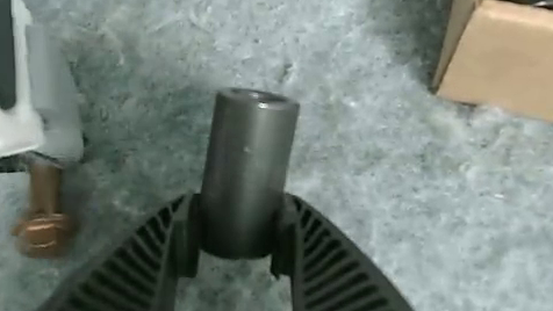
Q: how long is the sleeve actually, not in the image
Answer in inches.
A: 1.6 inches.
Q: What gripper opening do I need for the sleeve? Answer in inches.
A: 0.8 inches.
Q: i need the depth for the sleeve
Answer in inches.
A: 4.8 inches.
